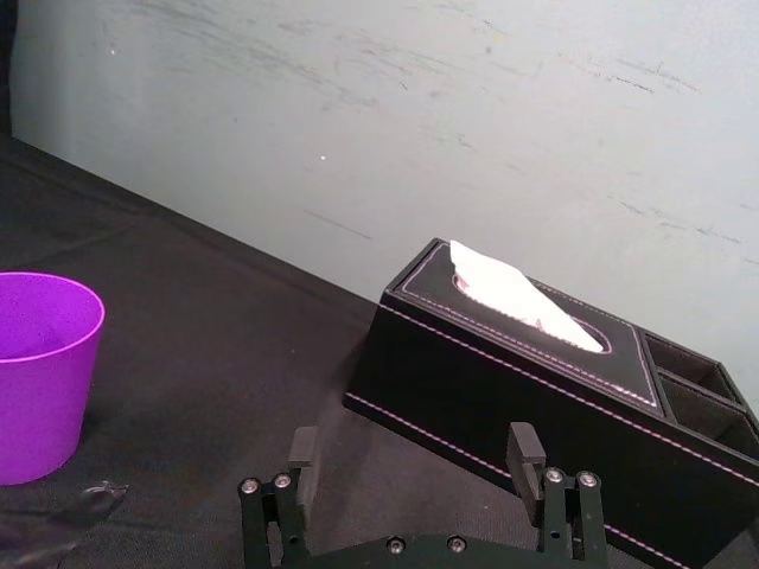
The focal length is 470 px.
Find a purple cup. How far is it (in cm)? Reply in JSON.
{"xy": [51, 314], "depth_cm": 22.6}
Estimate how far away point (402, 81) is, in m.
0.62
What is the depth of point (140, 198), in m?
0.49
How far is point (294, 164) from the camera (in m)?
0.71
